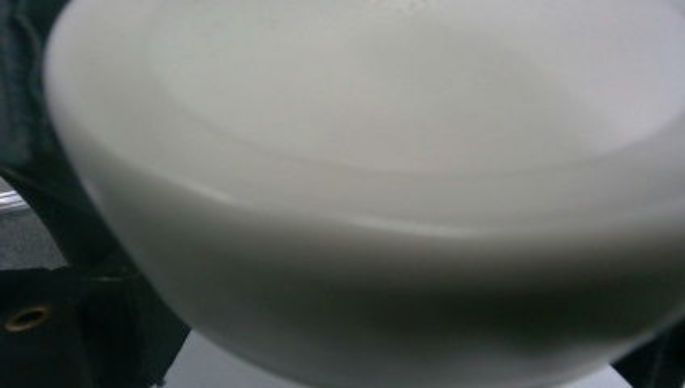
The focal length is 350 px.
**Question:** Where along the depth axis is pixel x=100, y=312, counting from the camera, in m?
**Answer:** 0.060

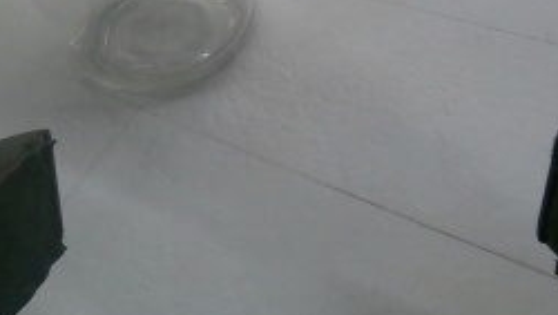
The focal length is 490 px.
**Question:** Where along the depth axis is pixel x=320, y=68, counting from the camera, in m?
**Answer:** 0.193

